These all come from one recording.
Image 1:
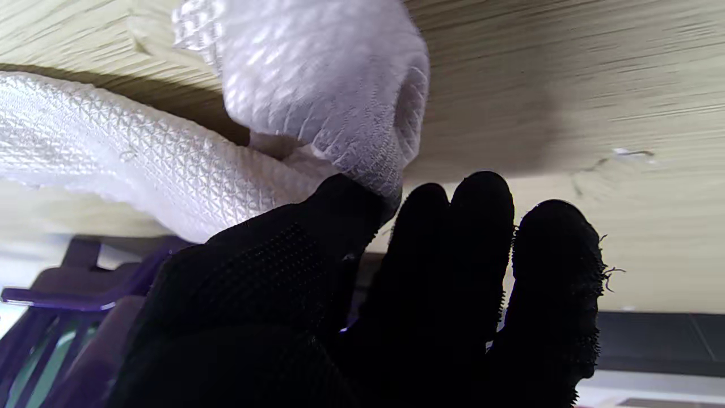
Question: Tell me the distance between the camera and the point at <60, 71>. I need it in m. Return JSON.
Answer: {"result_m": 0.100}

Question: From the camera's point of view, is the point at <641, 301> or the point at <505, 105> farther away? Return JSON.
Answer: {"result": "point at <641, 301>"}

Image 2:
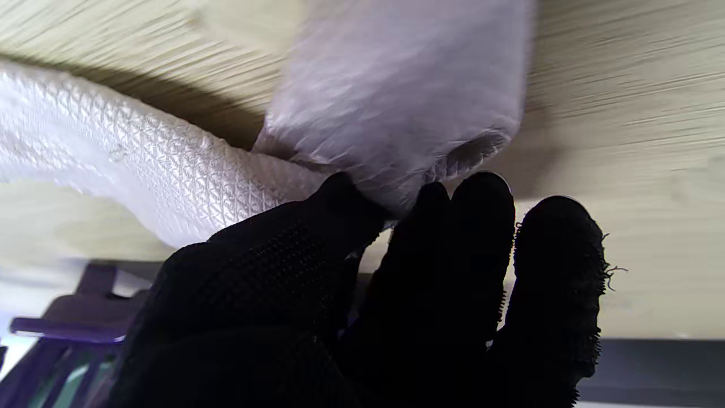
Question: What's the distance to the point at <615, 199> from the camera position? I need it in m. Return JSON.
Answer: {"result_m": 0.135}

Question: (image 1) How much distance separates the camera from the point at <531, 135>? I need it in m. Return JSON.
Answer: {"result_m": 0.117}

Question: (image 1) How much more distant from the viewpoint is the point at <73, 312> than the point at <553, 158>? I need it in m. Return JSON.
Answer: {"result_m": 0.120}

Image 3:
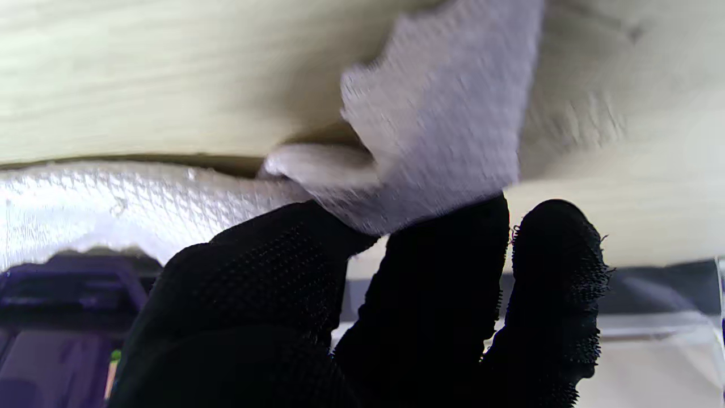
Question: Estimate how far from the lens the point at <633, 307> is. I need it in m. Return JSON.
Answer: {"result_m": 0.635}

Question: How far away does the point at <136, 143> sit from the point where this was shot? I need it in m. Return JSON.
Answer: {"result_m": 0.094}

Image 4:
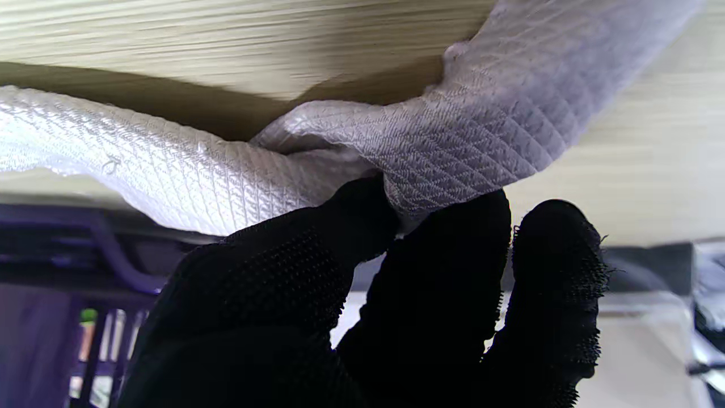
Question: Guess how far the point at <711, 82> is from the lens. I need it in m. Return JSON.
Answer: {"result_m": 0.103}

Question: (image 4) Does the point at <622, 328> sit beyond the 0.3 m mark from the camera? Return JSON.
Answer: {"result": true}

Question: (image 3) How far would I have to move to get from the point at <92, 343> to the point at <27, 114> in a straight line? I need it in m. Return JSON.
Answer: {"result_m": 0.223}

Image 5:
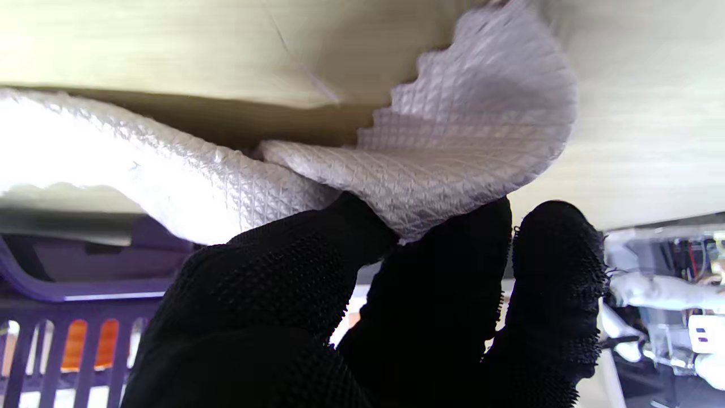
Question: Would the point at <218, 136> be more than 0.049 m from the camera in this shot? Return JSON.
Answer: {"result": true}

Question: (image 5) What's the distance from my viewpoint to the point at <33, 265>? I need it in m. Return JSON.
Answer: {"result_m": 0.210}

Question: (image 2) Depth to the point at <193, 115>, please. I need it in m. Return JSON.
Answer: {"result_m": 0.104}

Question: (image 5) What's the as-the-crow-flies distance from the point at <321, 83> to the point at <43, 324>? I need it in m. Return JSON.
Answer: {"result_m": 0.277}

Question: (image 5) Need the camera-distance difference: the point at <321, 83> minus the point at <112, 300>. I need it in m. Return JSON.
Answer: {"result_m": -0.139}

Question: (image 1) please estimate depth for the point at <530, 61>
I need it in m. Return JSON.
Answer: {"result_m": 0.089}

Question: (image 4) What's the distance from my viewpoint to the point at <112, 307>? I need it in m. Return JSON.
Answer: {"result_m": 0.237}

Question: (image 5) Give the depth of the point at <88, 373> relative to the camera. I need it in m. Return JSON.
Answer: {"result_m": 0.211}

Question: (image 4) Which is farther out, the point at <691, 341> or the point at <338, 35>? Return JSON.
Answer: {"result": "point at <691, 341>"}

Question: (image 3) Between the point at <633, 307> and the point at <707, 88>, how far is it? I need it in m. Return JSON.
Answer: {"result_m": 0.759}

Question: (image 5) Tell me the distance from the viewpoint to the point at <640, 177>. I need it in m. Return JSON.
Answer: {"result_m": 0.211}

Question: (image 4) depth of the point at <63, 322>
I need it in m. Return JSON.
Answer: {"result_m": 0.199}

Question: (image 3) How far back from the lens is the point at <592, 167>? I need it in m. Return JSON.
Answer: {"result_m": 0.125}

